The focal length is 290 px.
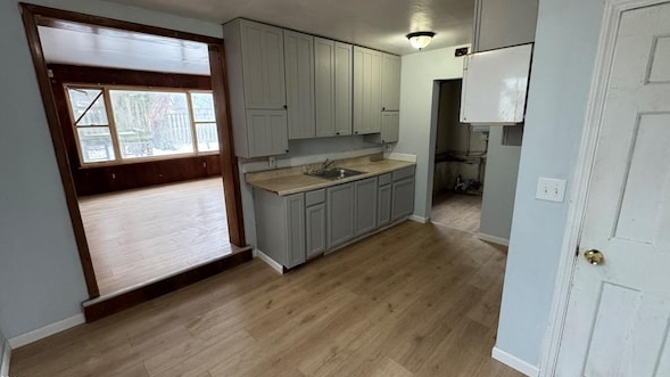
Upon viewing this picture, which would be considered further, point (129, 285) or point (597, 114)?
point (129, 285)

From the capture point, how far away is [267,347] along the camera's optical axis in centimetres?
206

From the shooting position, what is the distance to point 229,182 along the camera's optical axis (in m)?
3.14

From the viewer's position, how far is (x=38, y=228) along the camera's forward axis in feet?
6.94

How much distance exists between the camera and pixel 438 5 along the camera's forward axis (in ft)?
7.62

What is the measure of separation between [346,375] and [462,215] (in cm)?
358

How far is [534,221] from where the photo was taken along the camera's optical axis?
1.66 meters

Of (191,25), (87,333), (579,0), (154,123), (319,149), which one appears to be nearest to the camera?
(579,0)

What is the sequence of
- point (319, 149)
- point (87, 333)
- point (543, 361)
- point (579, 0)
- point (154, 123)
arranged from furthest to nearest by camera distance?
point (154, 123) → point (319, 149) → point (87, 333) → point (543, 361) → point (579, 0)

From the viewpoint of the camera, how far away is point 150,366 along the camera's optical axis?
193cm

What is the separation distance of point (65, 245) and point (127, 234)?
1.88m

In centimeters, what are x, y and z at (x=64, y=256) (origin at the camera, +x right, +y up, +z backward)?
(-207, -52, -224)

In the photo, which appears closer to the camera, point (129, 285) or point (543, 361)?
point (543, 361)

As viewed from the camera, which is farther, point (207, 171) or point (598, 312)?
point (207, 171)

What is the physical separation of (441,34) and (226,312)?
3466 millimetres

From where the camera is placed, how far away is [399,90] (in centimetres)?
437

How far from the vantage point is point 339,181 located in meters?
3.29

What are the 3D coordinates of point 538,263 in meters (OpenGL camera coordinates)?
(1.17, -0.43, -1.68)

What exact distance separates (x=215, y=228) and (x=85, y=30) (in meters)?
2.54

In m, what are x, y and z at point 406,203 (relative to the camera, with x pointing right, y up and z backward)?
(1.08, -0.22, -4.39)

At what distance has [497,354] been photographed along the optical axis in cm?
192

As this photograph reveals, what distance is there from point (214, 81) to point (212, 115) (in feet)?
16.6

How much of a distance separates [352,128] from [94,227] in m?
3.94
